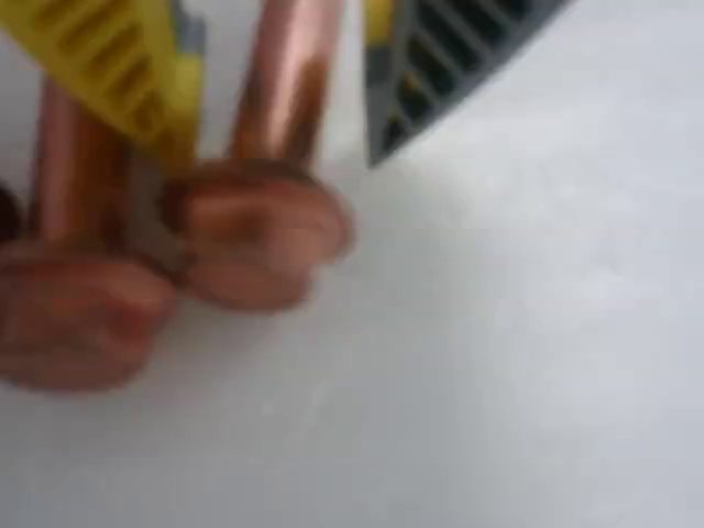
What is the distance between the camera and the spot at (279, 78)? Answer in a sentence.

I'd estimate 9.0 cm.

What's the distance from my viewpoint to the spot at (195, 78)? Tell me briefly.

About 8.3 cm from the camera.

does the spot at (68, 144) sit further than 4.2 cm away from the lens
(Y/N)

Y

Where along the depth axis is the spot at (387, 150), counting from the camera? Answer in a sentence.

I'd say 9.1 cm.

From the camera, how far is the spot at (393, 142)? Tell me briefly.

8.9 cm from the camera.

